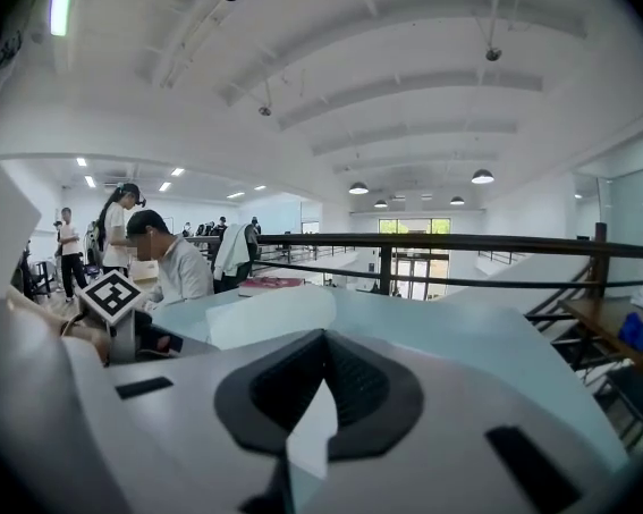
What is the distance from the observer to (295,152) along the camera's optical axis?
13.941ft

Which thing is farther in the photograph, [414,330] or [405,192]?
[405,192]

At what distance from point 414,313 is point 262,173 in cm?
413.2

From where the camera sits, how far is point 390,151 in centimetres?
439.9

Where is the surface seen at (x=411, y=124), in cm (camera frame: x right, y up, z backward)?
(216.8, 325.4, -320.7)

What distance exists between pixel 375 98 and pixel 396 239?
11.565ft

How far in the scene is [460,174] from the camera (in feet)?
14.15

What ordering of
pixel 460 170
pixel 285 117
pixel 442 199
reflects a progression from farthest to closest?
1. pixel 442 199
2. pixel 460 170
3. pixel 285 117

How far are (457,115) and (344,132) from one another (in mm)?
2843

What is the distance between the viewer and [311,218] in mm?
5833

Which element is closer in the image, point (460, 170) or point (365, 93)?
point (365, 93)

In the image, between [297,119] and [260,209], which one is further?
[260,209]

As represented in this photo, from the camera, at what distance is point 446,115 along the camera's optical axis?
8.476 ft

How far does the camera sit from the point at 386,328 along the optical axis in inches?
18.28

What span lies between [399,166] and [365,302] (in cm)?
553.4

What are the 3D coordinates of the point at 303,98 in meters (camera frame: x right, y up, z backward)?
(-0.416, 3.206, -2.689)

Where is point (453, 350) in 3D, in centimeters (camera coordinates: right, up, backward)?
(31.0, -22.8, -32.0)

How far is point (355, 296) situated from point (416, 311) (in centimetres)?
26.9

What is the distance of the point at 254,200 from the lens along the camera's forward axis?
6091mm

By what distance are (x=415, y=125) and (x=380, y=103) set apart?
121.8 cm

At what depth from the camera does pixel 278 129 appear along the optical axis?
139.64 inches

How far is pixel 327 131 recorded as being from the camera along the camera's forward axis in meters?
3.87

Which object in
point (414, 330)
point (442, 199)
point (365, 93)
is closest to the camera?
point (414, 330)
